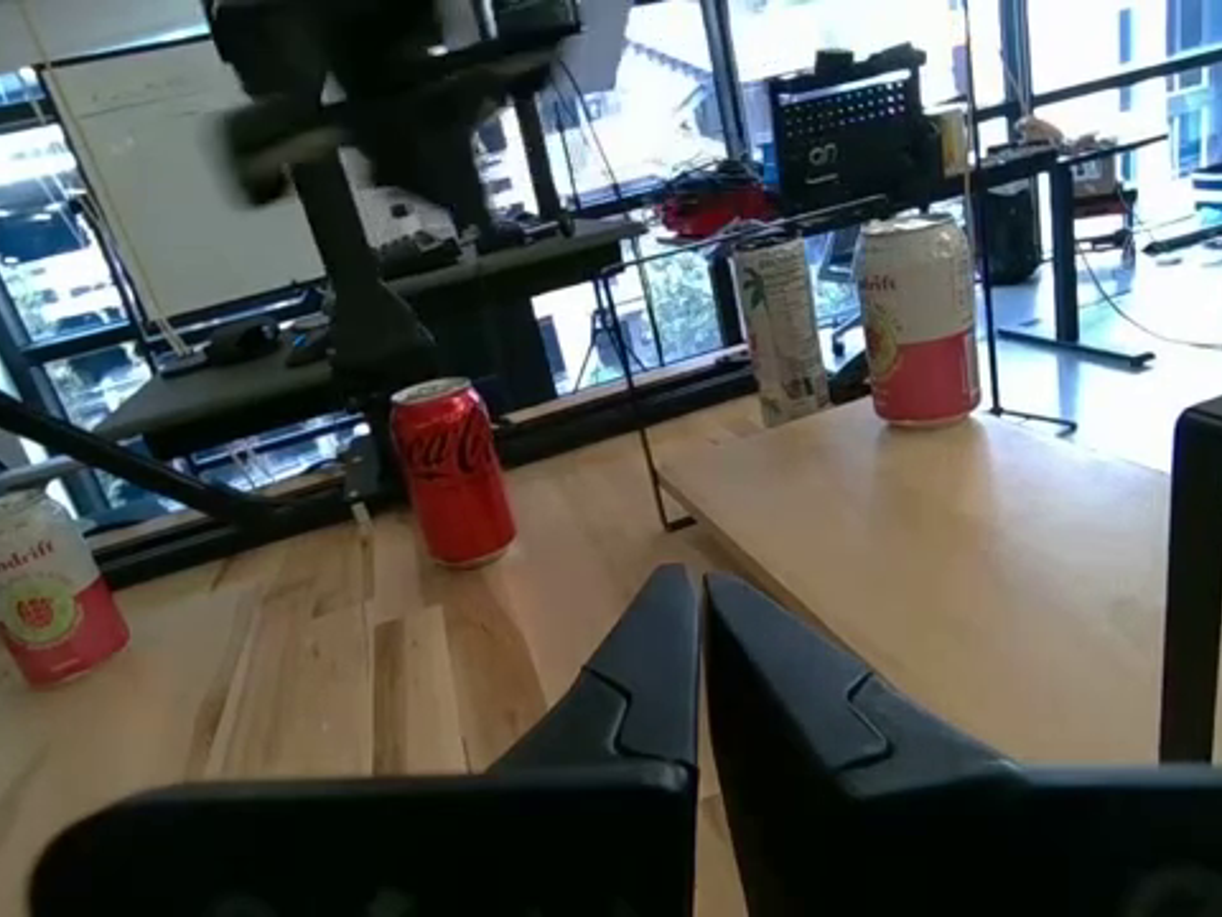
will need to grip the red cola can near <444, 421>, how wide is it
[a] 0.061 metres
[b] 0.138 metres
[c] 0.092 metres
[a]
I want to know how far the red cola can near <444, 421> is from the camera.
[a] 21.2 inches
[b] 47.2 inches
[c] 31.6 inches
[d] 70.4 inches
[a]
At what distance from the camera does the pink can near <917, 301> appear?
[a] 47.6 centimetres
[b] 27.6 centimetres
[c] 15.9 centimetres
[a]
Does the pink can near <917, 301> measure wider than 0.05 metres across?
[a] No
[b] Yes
[b]
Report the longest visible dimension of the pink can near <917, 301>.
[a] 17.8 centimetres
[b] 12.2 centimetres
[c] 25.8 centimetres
[b]
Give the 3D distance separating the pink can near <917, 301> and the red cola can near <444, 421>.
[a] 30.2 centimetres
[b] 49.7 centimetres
[a]
